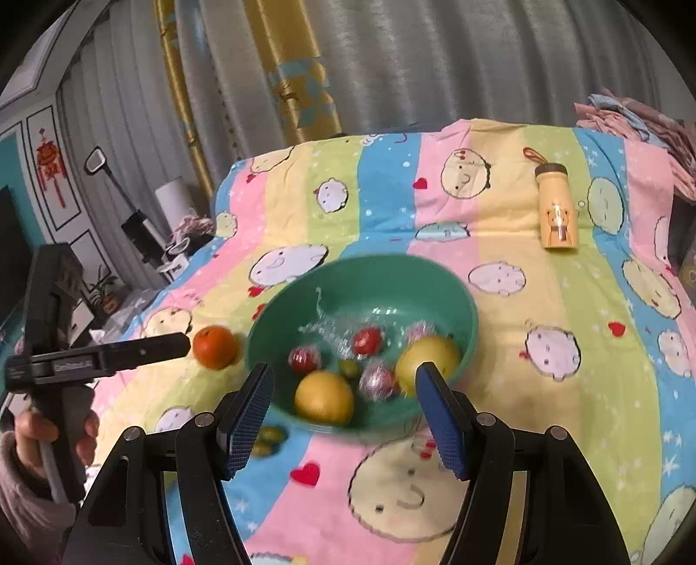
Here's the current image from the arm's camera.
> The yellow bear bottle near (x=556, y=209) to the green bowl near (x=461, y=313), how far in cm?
28.1
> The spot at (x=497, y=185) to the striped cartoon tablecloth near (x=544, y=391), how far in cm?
35.8
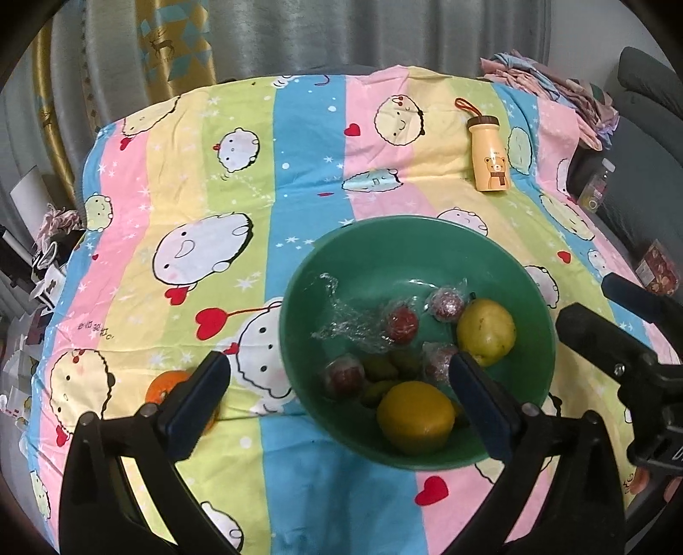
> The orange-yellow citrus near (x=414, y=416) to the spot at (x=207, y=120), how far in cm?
49.0
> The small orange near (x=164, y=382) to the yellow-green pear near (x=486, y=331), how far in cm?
26.5
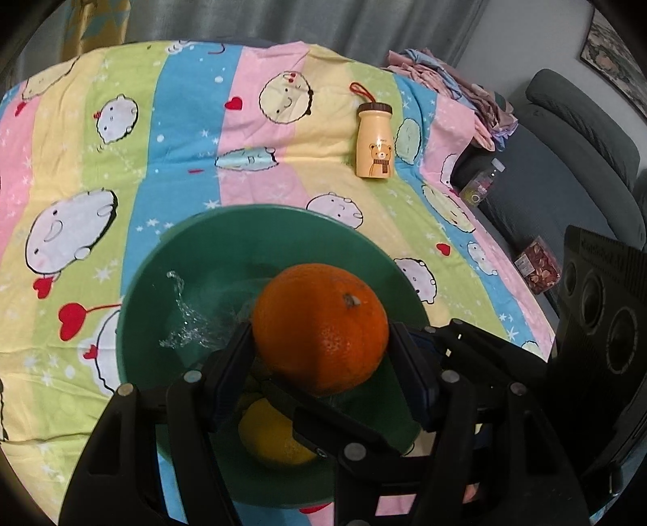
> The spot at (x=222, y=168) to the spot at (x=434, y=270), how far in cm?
35.1
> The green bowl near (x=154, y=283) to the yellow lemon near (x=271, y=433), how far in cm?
12.0
